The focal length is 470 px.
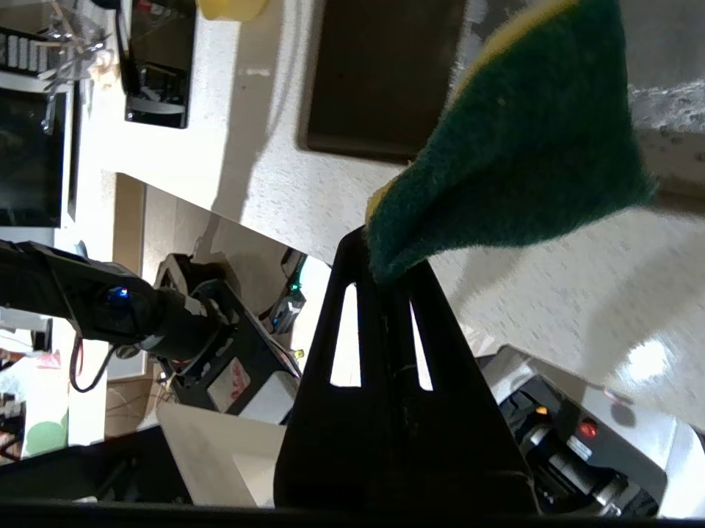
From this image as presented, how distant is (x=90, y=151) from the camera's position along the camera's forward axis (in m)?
1.13

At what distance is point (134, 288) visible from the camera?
1.766 feet

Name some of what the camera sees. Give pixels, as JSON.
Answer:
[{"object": "sponge", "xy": [515, 147]}]

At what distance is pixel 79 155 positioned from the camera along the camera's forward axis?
1.20m

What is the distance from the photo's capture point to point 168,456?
0.27 metres

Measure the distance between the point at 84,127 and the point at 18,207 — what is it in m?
0.29

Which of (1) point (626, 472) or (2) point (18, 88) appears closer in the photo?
(1) point (626, 472)

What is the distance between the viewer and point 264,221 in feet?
1.76

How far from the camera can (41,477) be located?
24.2 centimetres

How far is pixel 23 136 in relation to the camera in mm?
1136

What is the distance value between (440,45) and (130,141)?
0.64 m

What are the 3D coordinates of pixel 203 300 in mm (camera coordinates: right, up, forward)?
(-206, -50, 648)

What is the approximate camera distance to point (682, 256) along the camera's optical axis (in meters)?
0.24

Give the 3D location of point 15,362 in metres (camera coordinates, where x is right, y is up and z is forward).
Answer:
(-1.061, -0.311, 1.439)

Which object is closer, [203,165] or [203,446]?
[203,446]

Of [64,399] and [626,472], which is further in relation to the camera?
[64,399]

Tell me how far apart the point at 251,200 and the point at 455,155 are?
0.49 metres

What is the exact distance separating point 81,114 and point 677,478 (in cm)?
145.7
